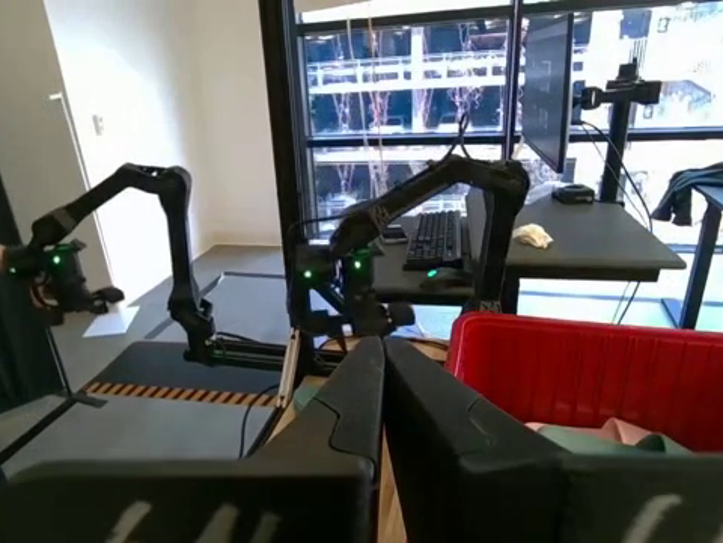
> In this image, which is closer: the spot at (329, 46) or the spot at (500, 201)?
The spot at (500, 201).
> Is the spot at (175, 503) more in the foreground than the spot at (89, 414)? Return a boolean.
True
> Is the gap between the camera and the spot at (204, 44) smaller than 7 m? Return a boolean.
True
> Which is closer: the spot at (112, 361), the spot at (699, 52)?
The spot at (112, 361).
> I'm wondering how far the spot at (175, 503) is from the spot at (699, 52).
Around 4.40 m.
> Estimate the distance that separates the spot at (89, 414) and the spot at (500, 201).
Around 2.45 m.
